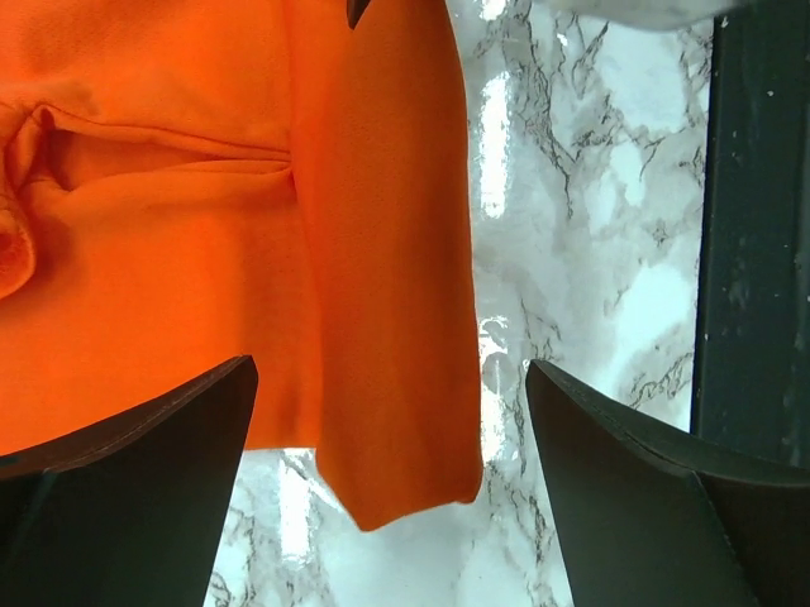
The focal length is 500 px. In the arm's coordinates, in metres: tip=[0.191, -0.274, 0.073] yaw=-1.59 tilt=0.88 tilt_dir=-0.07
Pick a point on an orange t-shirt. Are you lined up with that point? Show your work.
Orange t-shirt: at (234, 176)
Spot straight below the gripper: (387, 371)
Error right in the image ≈ -0.056 m
Error up in the image ≈ 0.069 m
Image right, in the arm's axes = (cos(yaw), sin(yaw)) = (cos(-1.59), sin(-1.59)) = (-0.019, -1.000)
Image up, in the arm's axes = (-sin(yaw), cos(yaw)) = (1.000, -0.019)
Move = error right × image right + error up × image up = -0.056 × (-0.019, -1.000) + 0.069 × (1.000, -0.019) = (0.070, 0.055) m
Goal = tip + move = (0.191, -0.274) + (0.070, 0.055) = (0.261, -0.219) m
Length of the move = √(0.070² + 0.055²) = 0.089 m
Lined up (within 0.02 m)? 0.089 ≥ 0.02, so no
